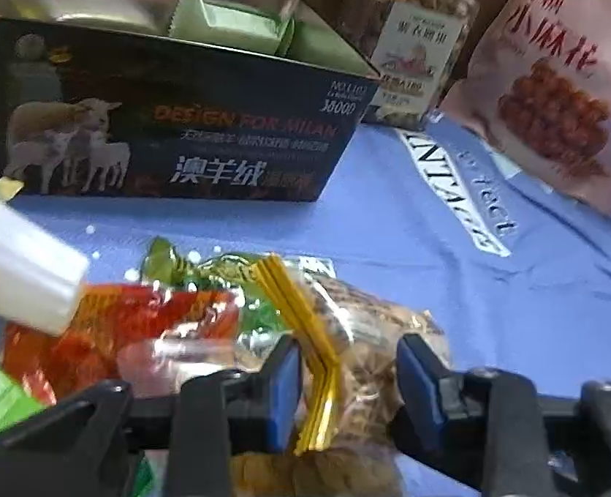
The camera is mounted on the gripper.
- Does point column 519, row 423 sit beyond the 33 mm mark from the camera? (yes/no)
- yes
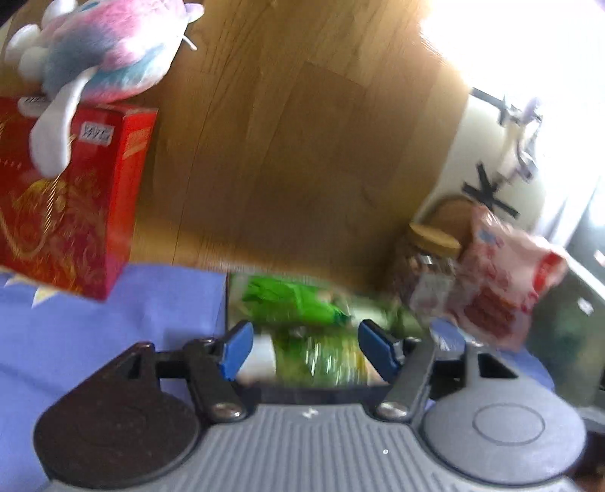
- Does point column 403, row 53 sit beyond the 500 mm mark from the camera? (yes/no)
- no
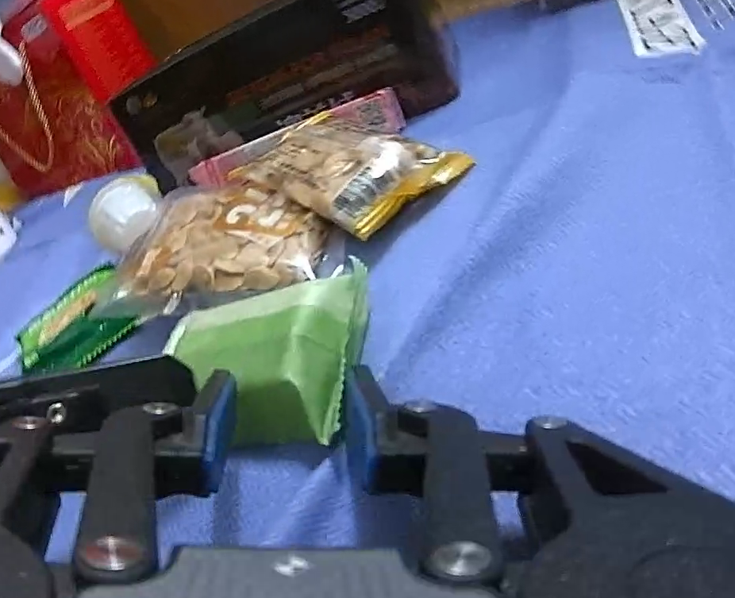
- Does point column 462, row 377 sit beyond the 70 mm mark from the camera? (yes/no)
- yes
